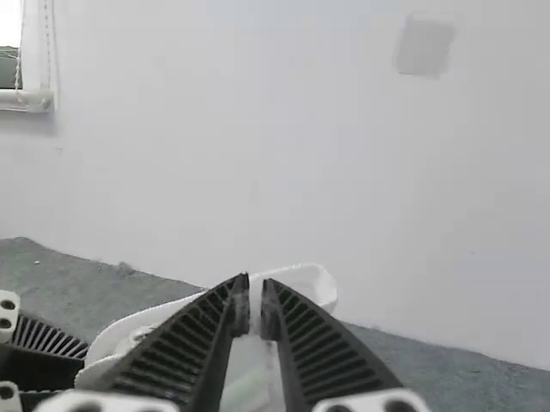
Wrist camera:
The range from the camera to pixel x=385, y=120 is 45.5 centimetres.
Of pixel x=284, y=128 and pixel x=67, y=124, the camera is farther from pixel x=67, y=124.
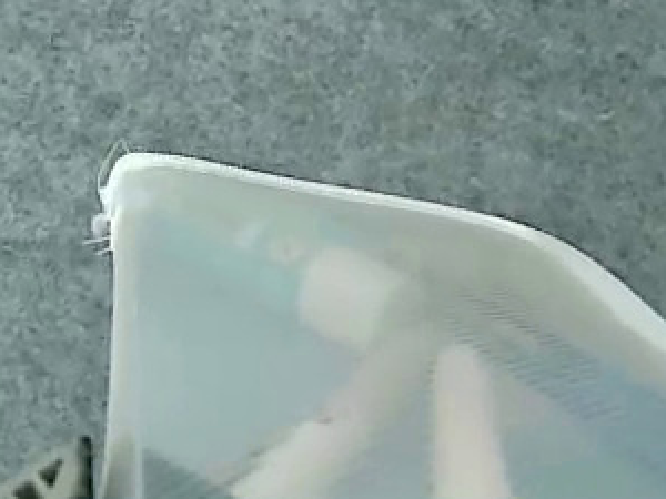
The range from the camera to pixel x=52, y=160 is 26.7 centimetres.
